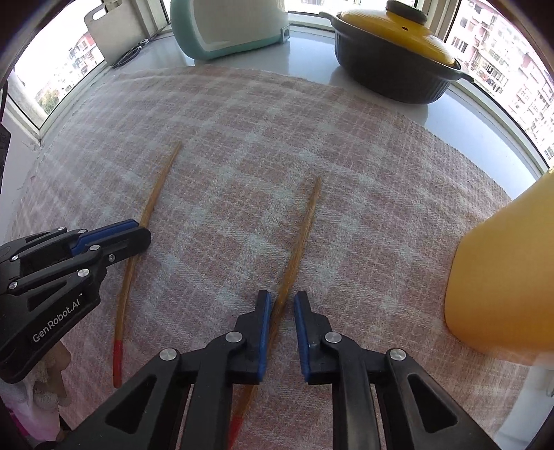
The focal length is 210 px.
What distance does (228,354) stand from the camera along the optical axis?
0.068 m

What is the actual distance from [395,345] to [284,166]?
0.150 metres

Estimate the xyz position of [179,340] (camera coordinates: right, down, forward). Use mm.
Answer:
(-66, 66, 121)

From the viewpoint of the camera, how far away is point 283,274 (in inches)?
5.16

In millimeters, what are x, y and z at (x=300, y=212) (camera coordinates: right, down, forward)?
(14, -19, 142)

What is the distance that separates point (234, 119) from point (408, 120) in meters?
0.175

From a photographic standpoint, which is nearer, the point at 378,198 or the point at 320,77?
the point at 378,198

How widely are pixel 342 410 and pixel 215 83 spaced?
0.950ft

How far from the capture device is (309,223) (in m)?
0.139

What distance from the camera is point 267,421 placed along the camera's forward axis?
103 mm

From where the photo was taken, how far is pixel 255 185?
149 millimetres

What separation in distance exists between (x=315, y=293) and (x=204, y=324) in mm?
73

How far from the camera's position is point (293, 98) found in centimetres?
17.5

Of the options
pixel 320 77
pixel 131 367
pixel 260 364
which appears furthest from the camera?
pixel 320 77

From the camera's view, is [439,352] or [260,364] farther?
[439,352]

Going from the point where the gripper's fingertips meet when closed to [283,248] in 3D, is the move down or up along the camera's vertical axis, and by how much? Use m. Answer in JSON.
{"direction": "up", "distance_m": 0.032}

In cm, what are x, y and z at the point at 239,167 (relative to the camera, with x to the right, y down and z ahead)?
(-3.0, -5.6, 15.4)

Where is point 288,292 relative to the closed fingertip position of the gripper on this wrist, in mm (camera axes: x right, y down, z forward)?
(5, -5, -2)

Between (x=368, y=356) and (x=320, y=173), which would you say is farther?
(x=320, y=173)

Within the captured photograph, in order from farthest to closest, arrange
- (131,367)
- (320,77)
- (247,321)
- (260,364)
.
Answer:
(320,77)
(131,367)
(247,321)
(260,364)

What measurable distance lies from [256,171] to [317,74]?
0.534ft

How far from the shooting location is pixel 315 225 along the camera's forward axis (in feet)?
0.456

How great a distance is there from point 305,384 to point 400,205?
142 mm

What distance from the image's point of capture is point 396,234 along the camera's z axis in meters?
0.135

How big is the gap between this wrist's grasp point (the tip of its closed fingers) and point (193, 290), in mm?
57

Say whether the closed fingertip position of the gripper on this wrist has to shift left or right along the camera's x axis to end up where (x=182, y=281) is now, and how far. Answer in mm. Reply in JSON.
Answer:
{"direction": "left", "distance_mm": 66}

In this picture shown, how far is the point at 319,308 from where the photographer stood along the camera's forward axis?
124 mm
